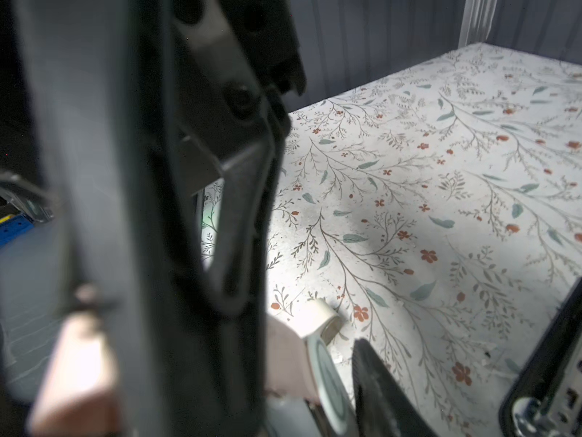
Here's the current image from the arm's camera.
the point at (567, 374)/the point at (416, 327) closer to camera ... point at (567, 374)
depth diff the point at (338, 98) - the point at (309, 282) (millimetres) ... 293
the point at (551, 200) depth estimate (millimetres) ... 261
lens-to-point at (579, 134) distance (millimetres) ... 308
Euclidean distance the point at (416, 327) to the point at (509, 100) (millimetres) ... 418
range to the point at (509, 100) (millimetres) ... 395
